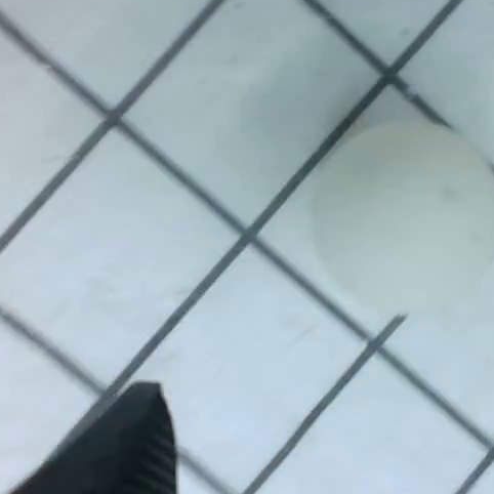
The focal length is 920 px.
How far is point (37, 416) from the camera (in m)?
0.20
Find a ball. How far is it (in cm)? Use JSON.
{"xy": [406, 198], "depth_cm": 20.8}
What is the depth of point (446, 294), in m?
0.21
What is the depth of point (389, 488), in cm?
21.5
